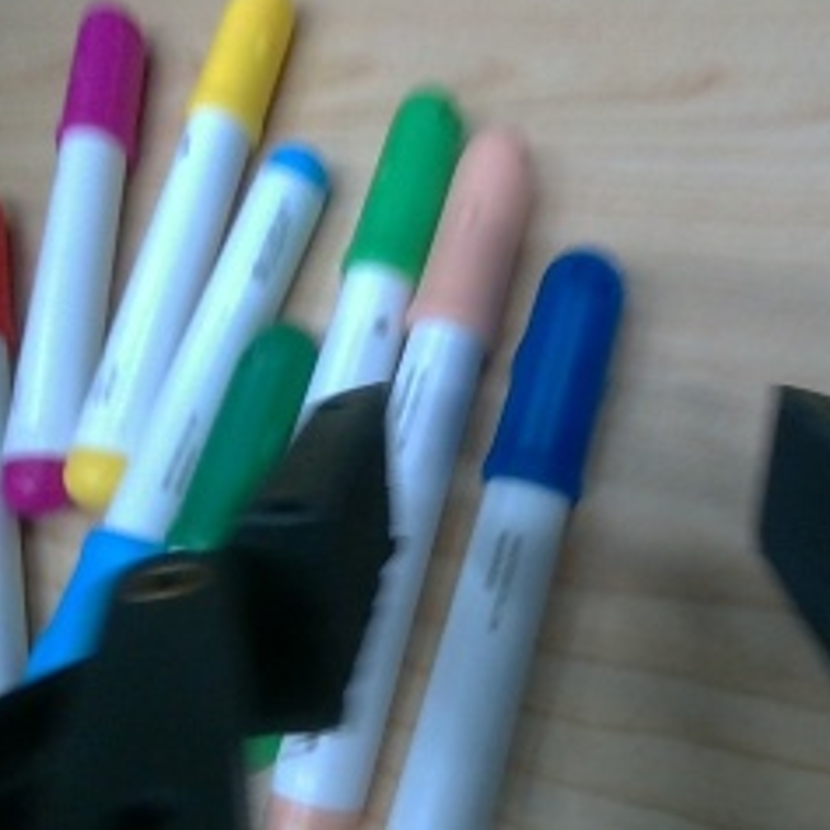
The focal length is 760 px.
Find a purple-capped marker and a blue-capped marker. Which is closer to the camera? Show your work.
Purple-capped marker: pixel (57, 348), depth ≈ 15.8 cm
Blue-capped marker: pixel (558, 379), depth ≈ 13.1 cm
Comparison: 13.1 < 15.8
Answer: blue-capped marker
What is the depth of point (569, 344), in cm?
13.2
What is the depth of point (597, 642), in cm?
12.7
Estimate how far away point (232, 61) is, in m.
0.178
